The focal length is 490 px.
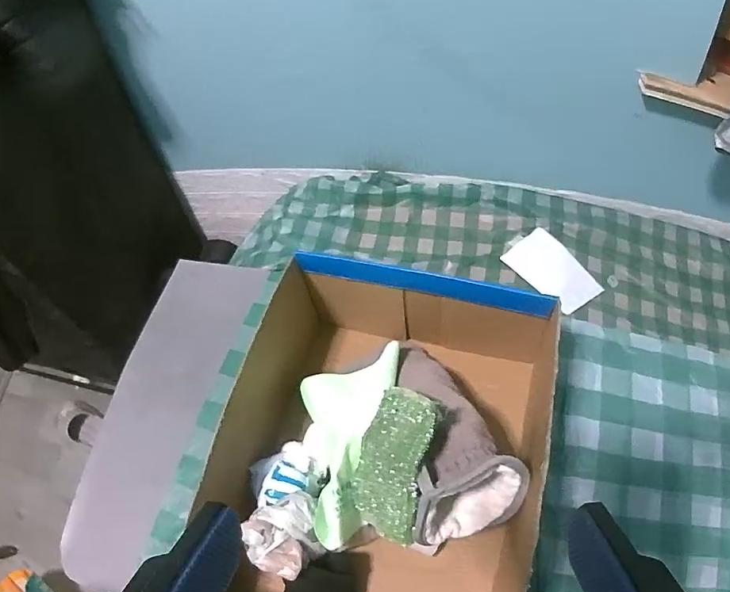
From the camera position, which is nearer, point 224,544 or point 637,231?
point 224,544

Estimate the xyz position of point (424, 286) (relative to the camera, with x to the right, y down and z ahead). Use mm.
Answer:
(49, -8, 395)

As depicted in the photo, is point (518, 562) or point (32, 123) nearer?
point (518, 562)

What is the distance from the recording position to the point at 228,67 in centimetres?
86.8

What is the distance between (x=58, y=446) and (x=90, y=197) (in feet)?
2.700

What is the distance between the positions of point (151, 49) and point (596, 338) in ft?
3.124

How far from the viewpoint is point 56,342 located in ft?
3.058

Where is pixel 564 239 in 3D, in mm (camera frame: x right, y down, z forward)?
(400, -124, 926)

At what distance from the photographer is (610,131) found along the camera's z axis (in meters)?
0.802

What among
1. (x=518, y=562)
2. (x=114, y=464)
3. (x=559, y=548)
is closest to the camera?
(x=518, y=562)

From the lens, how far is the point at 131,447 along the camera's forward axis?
0.438m

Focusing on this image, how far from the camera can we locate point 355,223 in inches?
40.74

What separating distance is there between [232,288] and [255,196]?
2.251 ft

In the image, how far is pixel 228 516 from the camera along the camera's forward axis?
0.345 feet

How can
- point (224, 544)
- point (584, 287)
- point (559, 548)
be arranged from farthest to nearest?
point (584, 287), point (559, 548), point (224, 544)

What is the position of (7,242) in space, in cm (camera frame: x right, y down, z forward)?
(-61.2, -12.0, 66.8)

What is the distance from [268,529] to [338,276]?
21.6 centimetres

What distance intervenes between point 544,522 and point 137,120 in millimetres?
1096

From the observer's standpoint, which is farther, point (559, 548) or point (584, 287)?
point (584, 287)

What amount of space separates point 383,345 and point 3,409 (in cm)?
155.8

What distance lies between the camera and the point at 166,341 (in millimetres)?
507

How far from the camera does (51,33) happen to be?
2.123ft

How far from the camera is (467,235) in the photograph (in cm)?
98.4
